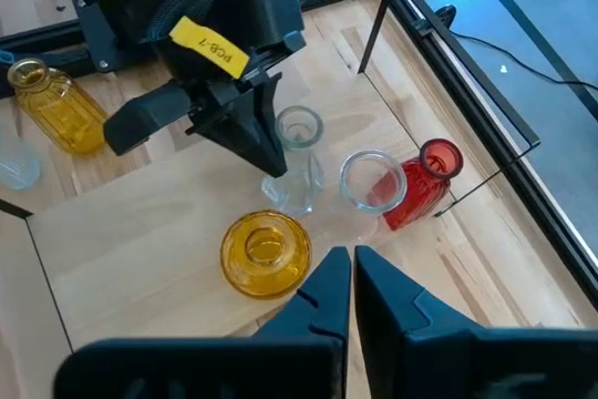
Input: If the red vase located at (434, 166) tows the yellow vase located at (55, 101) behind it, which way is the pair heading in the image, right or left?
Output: right
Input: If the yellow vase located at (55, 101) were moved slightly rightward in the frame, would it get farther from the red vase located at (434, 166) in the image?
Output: no
